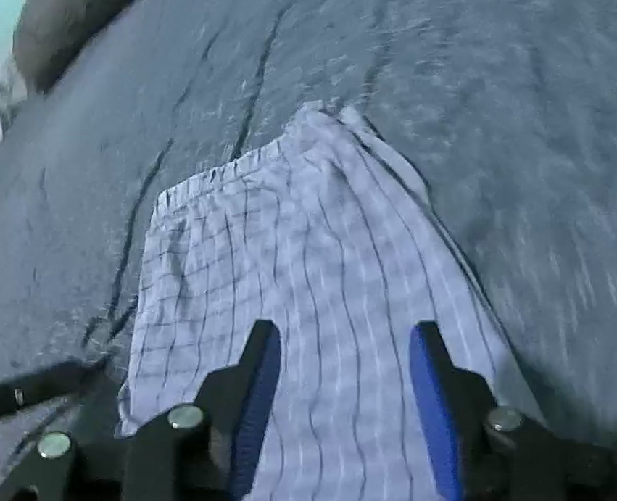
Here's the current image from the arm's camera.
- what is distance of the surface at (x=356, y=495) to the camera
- 0.162 m.
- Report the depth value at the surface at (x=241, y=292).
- 0.246 m.
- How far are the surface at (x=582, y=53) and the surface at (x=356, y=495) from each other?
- 0.240 m.
